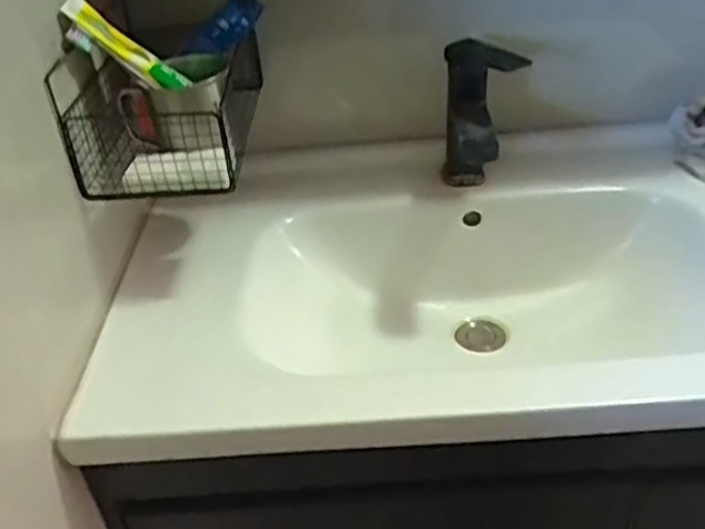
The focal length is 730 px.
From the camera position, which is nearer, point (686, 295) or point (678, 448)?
point (678, 448)

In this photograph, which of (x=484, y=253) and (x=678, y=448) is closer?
(x=678, y=448)

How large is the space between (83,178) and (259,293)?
0.670ft

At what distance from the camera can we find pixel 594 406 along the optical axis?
60.0 centimetres

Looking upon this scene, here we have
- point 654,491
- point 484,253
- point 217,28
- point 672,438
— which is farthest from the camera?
point 484,253

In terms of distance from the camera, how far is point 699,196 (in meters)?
0.86

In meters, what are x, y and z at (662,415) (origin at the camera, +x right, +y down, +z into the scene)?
(0.254, 0.124, 0.602)

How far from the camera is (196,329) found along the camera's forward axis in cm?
75.5

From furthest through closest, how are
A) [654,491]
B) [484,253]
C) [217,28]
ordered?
[484,253]
[217,28]
[654,491]

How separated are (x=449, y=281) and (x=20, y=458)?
0.54 meters

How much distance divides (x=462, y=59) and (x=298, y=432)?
0.44 metres

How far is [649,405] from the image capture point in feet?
1.95

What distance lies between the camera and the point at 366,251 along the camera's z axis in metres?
0.90

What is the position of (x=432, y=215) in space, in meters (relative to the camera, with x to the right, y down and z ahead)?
(0.096, -0.060, 0.887)

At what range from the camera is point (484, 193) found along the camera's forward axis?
0.87m

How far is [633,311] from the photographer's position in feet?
3.19

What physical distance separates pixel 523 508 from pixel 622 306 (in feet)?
1.18

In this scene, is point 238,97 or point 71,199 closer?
point 71,199

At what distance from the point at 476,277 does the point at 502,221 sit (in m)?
0.08

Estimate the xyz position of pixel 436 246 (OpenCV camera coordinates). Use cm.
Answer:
(10.4, -2.3, 90.8)

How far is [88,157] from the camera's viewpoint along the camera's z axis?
0.71 metres

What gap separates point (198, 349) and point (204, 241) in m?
0.11

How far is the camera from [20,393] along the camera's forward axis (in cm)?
59.7
